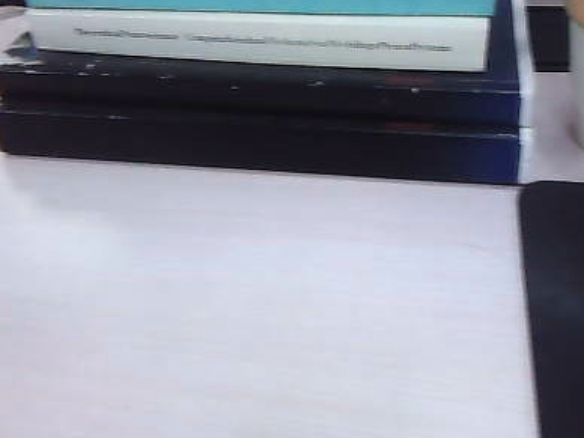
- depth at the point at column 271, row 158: 372 millimetres.
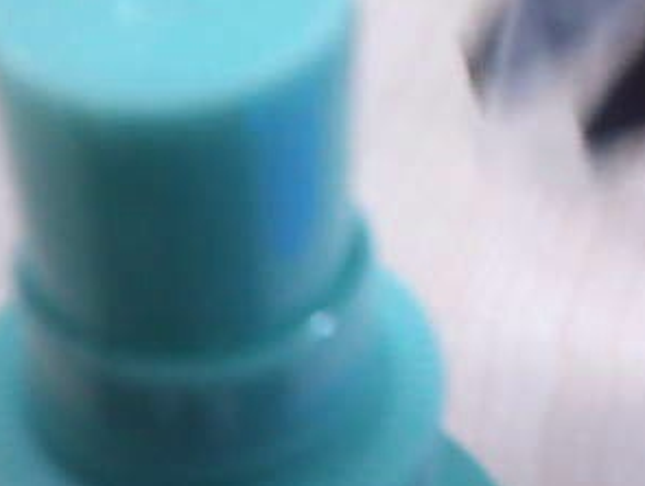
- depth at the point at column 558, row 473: 169 millimetres.
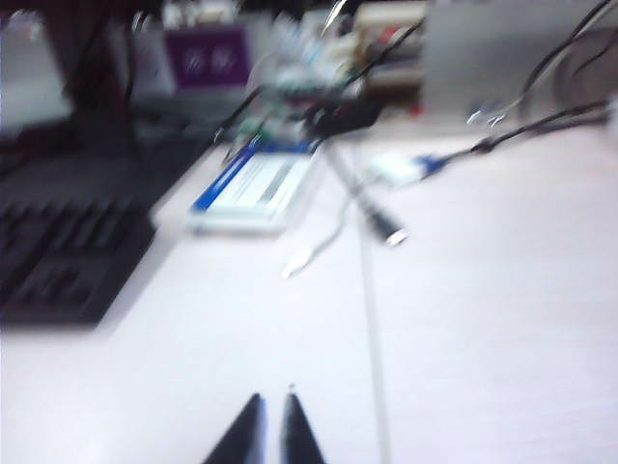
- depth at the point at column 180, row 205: 505 millimetres.
